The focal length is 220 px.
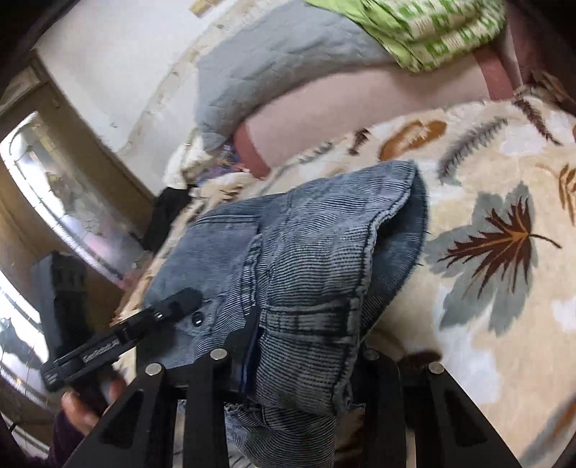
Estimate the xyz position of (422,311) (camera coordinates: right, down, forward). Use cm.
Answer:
(10.5, 4.7, 15.1)

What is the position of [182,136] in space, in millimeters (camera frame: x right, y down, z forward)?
(-552, -596, 905)

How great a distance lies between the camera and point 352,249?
0.082 meters

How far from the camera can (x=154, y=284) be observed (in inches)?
7.21

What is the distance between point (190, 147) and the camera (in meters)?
0.672

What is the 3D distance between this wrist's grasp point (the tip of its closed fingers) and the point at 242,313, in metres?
0.032

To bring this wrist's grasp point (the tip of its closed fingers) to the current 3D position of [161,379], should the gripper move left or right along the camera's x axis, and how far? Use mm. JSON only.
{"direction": "left", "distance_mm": 46}

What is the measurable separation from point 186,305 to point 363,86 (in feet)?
1.688

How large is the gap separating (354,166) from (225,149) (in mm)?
465

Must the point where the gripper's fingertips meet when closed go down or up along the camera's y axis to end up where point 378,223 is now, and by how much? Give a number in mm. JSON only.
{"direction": "up", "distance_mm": 49}

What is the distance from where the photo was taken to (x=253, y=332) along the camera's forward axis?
0.098 m

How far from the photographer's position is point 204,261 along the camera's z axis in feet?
0.604

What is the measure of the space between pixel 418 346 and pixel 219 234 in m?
0.191

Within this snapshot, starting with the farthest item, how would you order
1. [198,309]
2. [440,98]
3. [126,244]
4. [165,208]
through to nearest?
[126,244], [165,208], [440,98], [198,309]

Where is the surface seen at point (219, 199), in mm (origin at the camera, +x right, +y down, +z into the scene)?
(-210, -158, 610)

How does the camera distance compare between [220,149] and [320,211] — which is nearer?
[320,211]

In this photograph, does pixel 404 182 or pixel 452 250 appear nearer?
pixel 404 182

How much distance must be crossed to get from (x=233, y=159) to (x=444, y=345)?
70.2cm

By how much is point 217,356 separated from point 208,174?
746 millimetres

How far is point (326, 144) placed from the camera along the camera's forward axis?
19.19 inches

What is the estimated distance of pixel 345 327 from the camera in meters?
0.070

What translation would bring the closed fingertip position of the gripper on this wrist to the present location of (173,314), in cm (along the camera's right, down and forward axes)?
(-9.7, 1.2, 2.7)

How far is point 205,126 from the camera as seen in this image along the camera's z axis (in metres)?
0.557

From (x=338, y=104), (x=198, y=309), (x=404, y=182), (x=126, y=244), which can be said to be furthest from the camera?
(x=126, y=244)

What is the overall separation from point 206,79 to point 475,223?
31.02 inches

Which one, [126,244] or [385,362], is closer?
[385,362]

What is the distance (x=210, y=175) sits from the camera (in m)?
0.695
